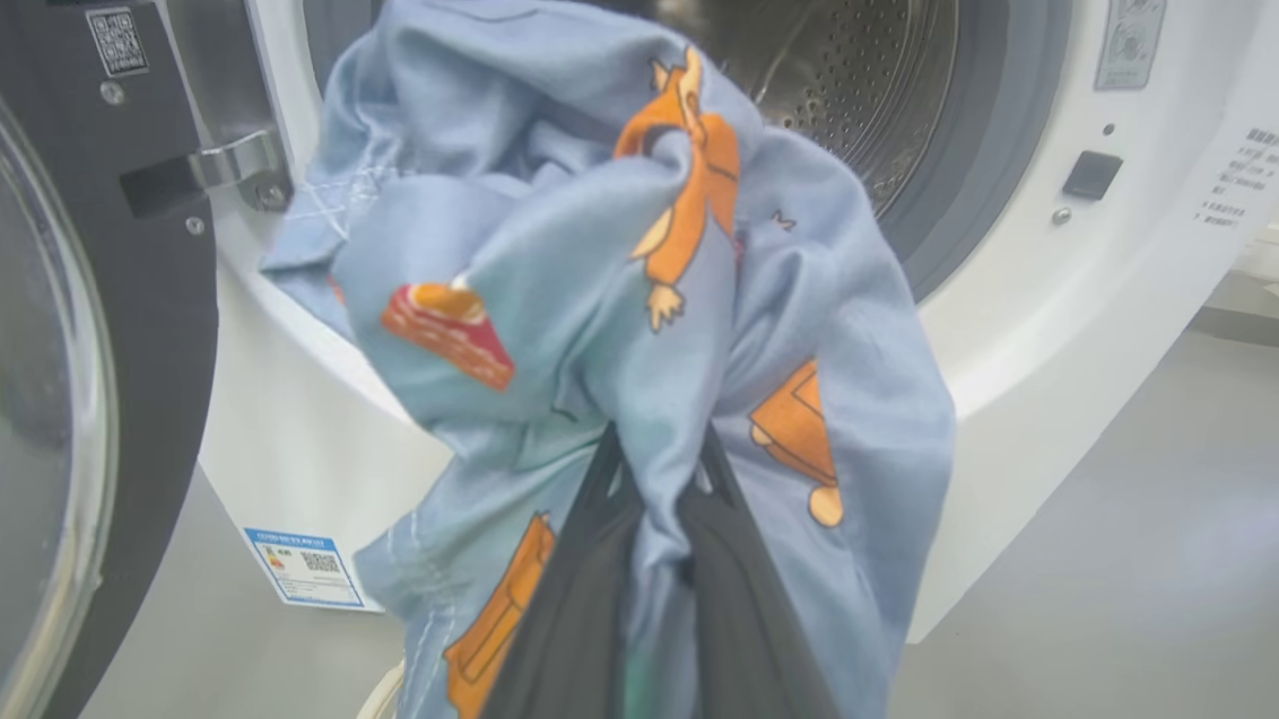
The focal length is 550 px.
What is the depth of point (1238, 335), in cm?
119.7
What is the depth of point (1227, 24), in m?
0.211
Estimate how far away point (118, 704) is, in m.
0.384
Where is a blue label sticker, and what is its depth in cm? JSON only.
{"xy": [299, 558], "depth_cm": 40.6}
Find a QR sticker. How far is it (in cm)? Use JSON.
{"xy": [114, 29], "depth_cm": 16.5}
